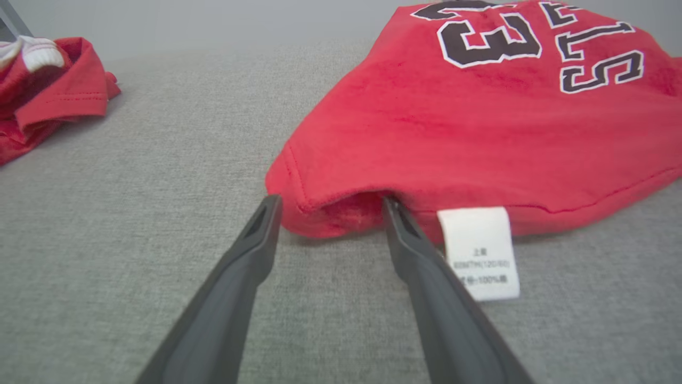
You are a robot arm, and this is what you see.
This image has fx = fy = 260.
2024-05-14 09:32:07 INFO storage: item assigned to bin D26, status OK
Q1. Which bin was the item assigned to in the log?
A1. Bin D26

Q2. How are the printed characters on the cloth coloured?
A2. They are dark with a white outline.

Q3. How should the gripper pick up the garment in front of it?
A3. Close gently on a fold of the fabric near its edge and lift slowly so that it doesn't snag or slip.

Q4. farther from camera: the white care label at (481, 251) than the surface at (298, 121)? (Y/N)
A4. N

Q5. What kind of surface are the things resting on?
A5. They are resting on a flat, plain grey surface that looks like it's covered in woven fabric.

